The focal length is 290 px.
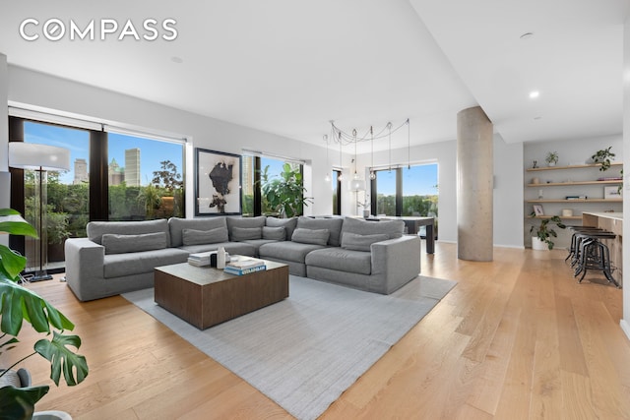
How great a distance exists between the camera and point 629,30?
227 centimetres

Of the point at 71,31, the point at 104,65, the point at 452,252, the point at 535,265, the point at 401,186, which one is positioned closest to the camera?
the point at 71,31

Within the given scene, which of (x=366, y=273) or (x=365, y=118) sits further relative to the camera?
(x=365, y=118)

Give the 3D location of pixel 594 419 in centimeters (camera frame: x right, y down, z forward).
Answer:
(135, 102, 139)

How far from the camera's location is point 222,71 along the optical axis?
12.0 feet

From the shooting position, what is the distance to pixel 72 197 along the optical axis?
4270 millimetres

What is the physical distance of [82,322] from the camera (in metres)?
2.51

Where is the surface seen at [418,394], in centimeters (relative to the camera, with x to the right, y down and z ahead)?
(57, 101, 157)

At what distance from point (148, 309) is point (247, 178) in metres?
4.05

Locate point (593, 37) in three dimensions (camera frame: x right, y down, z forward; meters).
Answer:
(2.52, -1.56, 2.61)

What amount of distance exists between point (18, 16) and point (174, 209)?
10.6ft

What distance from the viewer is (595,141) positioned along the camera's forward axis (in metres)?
6.27

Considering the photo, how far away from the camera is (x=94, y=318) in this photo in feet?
8.54

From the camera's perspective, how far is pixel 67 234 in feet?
13.9

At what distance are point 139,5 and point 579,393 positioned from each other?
13.6ft

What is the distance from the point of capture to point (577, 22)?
2398 millimetres

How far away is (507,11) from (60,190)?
5682 mm

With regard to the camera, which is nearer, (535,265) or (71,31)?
(71,31)

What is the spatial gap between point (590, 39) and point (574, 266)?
357cm

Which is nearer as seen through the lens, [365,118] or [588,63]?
[588,63]

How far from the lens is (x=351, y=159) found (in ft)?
30.8

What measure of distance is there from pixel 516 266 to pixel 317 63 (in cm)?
445

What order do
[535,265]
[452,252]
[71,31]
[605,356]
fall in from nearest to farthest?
1. [605,356]
2. [71,31]
3. [535,265]
4. [452,252]
